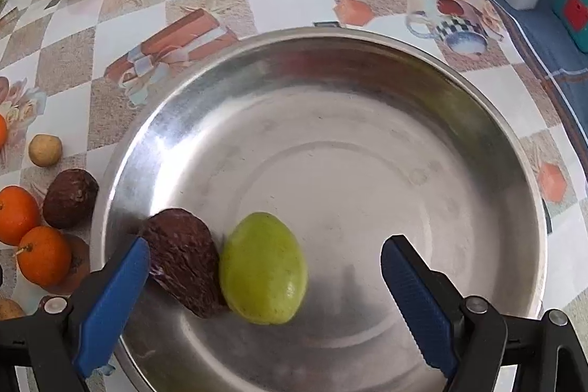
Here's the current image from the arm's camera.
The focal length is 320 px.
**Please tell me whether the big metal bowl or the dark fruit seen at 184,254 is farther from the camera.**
The big metal bowl

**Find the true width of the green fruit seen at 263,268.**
~1.6 inches

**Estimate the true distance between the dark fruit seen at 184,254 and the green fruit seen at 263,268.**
~1.5 inches

